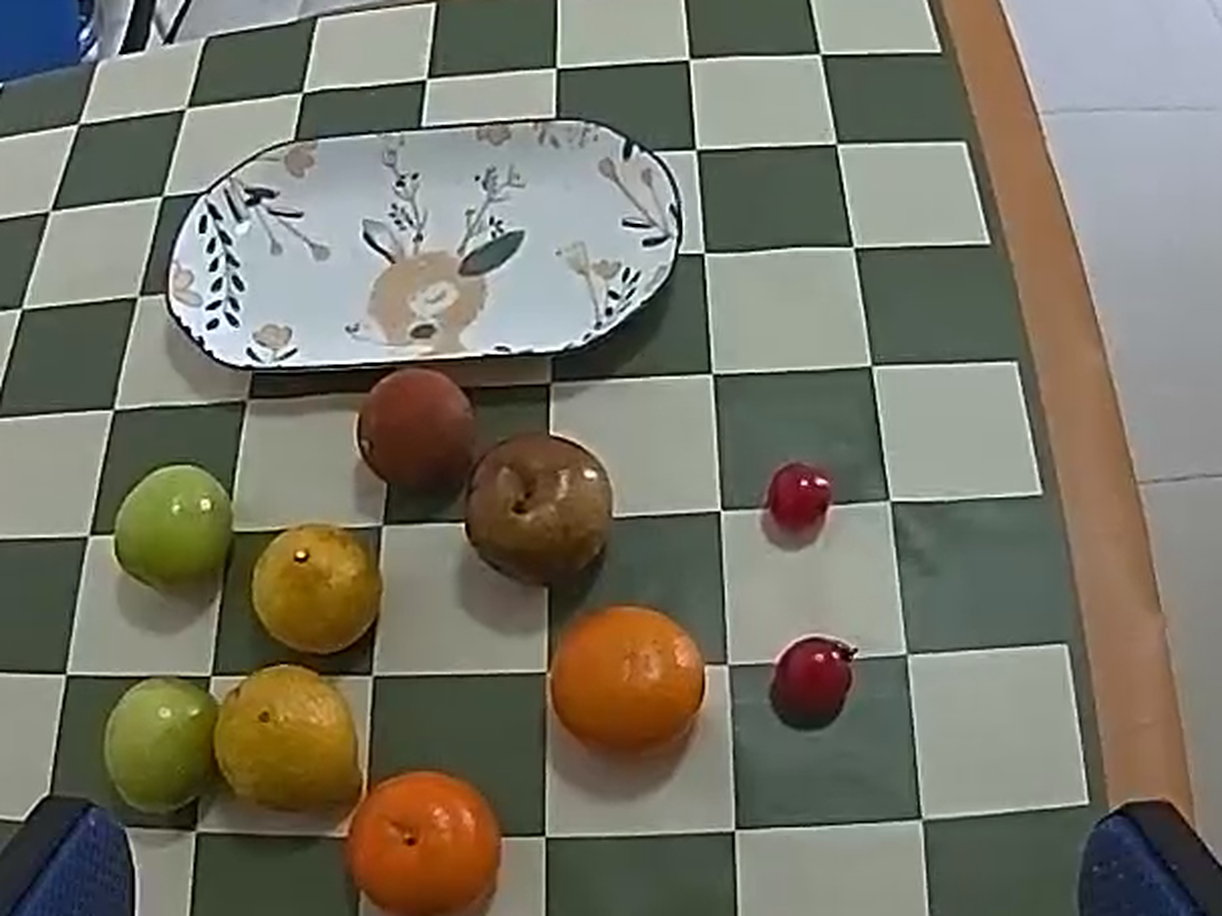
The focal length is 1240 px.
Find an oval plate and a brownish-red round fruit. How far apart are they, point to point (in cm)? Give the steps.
Oval plate: at (435, 238), depth: about 66.6 cm
Brownish-red round fruit: at (413, 429), depth: about 56.4 cm
Difference across the image: about 10.8 cm
Depth difference = 66.6 - 56.4 = 10.2 cm
Distance = sqrt(difference across the image^2 + depth difference^2) = sqrt(10.8^2 + 10.2^2) = 14.9 cm
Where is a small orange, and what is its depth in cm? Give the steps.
Position in the image: (425, 838)
Edges: (345, 843), (500, 843)
Apparent size = 500 - 345 = 155 px
Actual size: about 6.4 cm
Distance from the camera = focal length * actual size / apparent size = 1240 * 6.4 / 155 = 51.2 cm
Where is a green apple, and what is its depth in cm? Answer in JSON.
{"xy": [168, 719], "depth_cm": 51.0}
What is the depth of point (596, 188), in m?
0.665
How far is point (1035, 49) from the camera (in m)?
1.702
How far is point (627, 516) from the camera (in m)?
0.584
